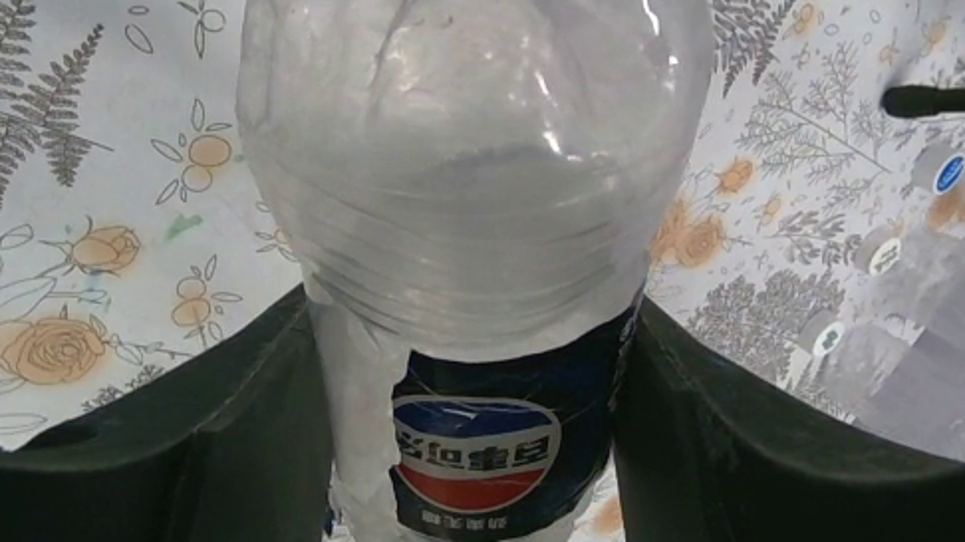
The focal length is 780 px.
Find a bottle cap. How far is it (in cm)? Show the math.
Location: (938, 173)
Endpoints: (927, 192), (950, 146)
Span in the image = √((950 - 927)² + (192 - 146)²) = 51 px
Physical span ≈ 3.1 cm
Distance from the camera = focal length · physical span / span in the image = 780 · 3.1 / 51 = 47.4 cm
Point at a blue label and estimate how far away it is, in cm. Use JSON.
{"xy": [501, 441], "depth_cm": 11.9}
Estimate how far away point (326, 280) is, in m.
0.113
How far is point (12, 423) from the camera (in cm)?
25.3
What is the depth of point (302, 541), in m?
0.116
